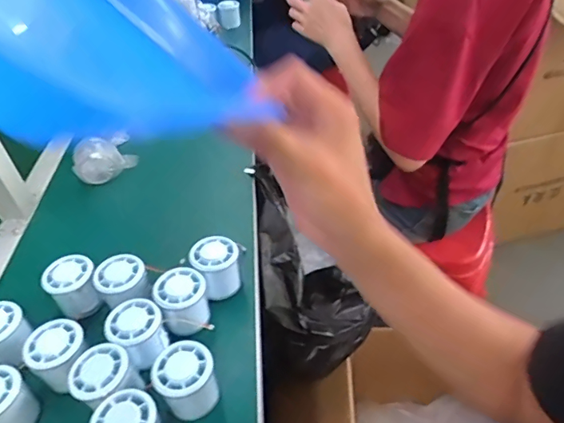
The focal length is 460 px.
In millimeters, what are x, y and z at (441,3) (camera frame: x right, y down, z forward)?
(199, -260, 582)

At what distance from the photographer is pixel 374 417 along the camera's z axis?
3.682ft

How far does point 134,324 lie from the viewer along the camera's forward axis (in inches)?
19.18

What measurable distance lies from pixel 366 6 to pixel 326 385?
71.8 centimetres

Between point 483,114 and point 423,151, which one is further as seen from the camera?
point 483,114

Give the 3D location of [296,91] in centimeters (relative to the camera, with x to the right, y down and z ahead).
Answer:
(1.0, -8.0, 30.8)

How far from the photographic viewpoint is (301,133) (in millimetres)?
304

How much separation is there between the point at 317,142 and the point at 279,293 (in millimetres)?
449

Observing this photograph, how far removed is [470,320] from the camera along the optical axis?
37.0 cm

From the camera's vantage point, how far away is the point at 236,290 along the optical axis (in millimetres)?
577

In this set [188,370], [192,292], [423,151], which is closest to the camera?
[188,370]

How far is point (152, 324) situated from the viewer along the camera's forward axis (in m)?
0.489

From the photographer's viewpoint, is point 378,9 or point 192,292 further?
point 378,9

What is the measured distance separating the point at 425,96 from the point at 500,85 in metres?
0.166

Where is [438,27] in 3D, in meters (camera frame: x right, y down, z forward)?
(0.205, -0.241, 0.608)

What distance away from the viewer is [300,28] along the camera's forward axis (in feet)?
2.669

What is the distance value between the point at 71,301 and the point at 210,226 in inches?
9.47

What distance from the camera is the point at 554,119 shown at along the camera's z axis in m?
1.439

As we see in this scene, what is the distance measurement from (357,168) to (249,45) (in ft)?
3.470

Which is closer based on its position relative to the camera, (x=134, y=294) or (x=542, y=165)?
(x=134, y=294)

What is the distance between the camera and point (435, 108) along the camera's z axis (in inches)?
25.22

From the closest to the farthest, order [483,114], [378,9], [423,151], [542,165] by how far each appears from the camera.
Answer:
[423,151] → [483,114] → [378,9] → [542,165]

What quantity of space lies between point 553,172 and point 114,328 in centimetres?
146.1
